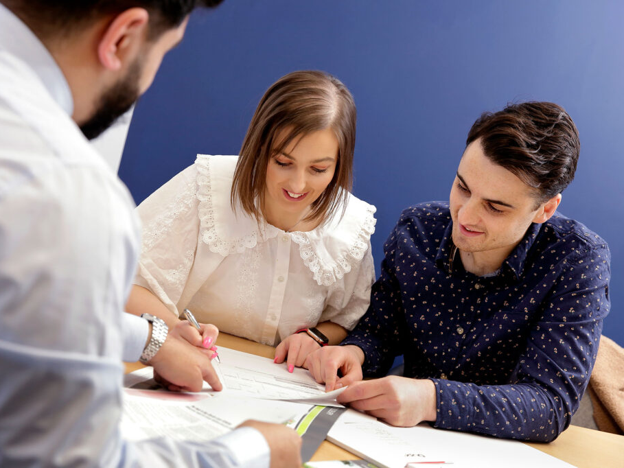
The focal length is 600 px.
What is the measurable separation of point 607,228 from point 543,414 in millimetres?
1321

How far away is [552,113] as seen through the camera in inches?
58.8

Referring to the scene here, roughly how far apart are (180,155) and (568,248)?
1333 mm

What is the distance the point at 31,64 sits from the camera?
59 centimetres

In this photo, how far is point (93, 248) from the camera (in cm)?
50

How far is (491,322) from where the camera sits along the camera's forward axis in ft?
5.06

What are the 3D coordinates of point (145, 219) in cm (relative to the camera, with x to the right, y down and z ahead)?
(-44, -4, 158)

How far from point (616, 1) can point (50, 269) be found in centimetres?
240

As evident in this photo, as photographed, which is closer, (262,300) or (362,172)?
(262,300)

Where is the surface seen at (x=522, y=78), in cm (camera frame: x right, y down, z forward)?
(78, -58, 222)

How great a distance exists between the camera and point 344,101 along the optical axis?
1.61 m

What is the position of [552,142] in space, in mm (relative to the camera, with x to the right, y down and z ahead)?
(584, -223, 1453)

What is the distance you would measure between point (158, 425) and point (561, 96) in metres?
1.98

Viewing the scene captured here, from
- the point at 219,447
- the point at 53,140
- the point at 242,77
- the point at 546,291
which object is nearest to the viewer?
the point at 53,140

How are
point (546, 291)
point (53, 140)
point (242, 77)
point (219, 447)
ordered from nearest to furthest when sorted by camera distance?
1. point (53, 140)
2. point (219, 447)
3. point (546, 291)
4. point (242, 77)

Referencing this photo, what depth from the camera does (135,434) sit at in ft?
2.59

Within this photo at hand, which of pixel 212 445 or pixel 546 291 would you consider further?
pixel 546 291

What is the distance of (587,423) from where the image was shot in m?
1.96

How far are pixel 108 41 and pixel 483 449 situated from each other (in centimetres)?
100

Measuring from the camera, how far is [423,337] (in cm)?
165

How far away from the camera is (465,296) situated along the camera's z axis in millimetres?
1599

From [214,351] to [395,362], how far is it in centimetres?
128

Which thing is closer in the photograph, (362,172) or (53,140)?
(53,140)
